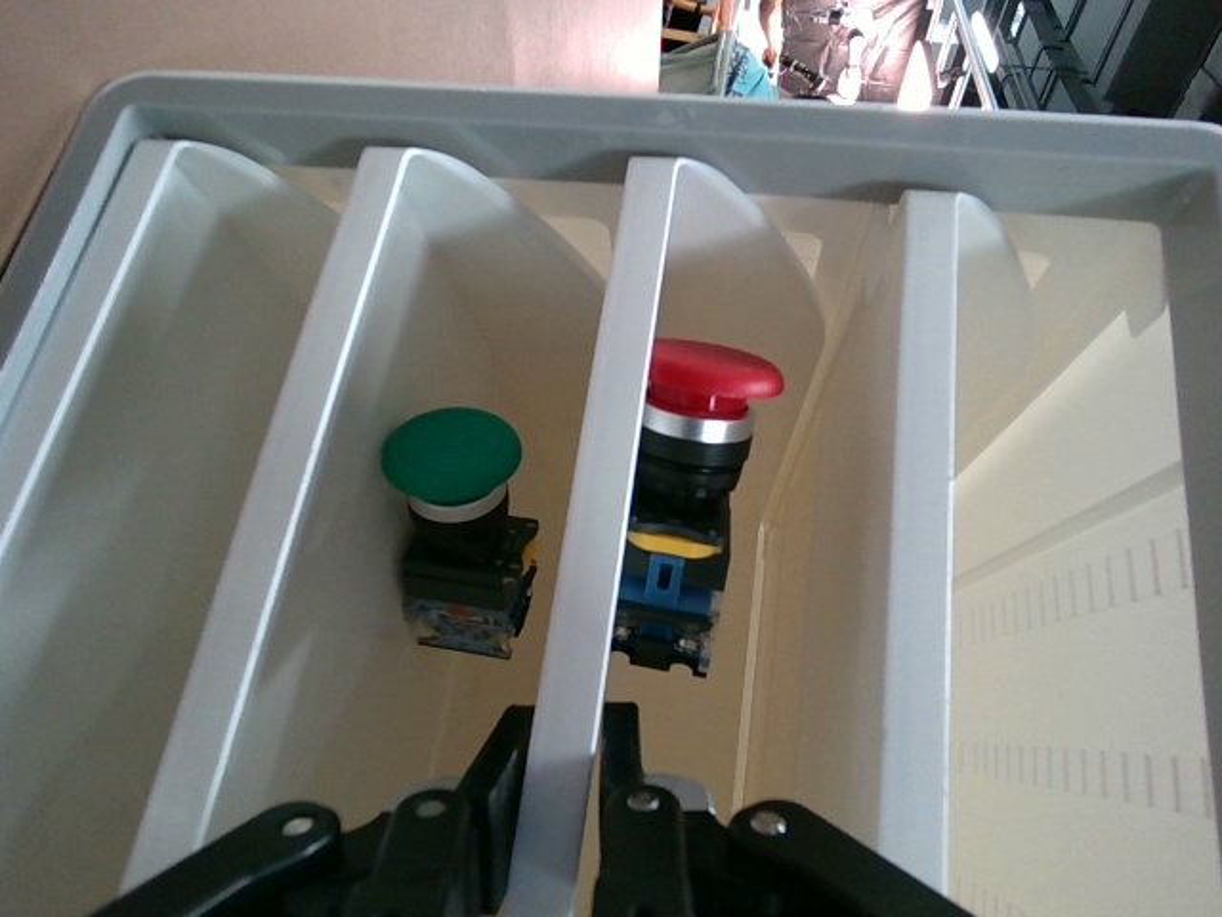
> How should the red cap at pixel column 697, row 381 be displaced, using the camera's left/right, up/down and forward/back directions, so that it sits where the green-capped button at pixel column 447, row 457 is? (Unit: centimeters)
Left 6.4 cm, down 1.6 cm, forward 4.0 cm.
> For grasp planning: is the width of the green-capped button less than 7 cm? True or false?
True.
